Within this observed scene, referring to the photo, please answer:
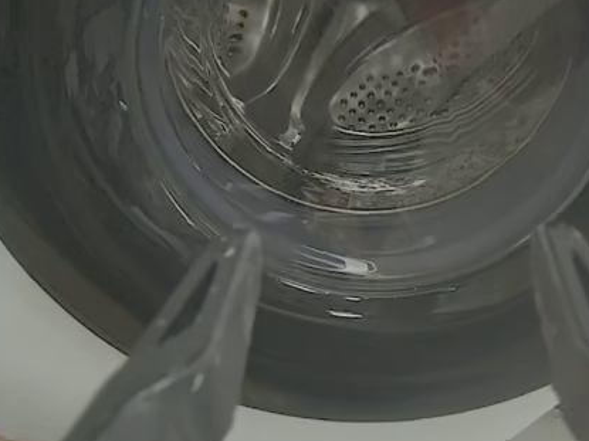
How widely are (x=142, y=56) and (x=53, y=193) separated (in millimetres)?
103

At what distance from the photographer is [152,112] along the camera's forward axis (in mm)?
480

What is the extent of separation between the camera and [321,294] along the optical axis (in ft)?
1.70

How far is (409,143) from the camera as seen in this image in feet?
1.67

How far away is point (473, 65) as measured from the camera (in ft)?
1.52

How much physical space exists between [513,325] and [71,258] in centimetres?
30.4

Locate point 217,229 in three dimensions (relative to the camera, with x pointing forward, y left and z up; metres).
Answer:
(0.505, 0.053, -0.006)

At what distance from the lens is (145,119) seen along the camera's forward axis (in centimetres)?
47.9

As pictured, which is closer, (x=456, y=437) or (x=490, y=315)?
(x=490, y=315)

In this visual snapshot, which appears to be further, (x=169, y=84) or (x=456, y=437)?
(x=456, y=437)

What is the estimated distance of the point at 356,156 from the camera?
52.0 centimetres

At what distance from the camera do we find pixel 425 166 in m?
0.52

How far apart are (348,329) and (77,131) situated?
0.731 ft

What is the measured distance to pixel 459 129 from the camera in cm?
49.4

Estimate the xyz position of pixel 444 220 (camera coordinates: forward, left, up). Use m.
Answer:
(0.531, -0.116, 0.000)

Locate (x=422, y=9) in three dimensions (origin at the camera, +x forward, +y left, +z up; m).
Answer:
(0.447, -0.083, 0.139)

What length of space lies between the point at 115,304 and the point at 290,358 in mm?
125

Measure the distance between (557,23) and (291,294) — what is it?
0.860ft

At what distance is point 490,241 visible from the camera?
0.51 meters

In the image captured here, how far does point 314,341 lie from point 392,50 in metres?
0.21
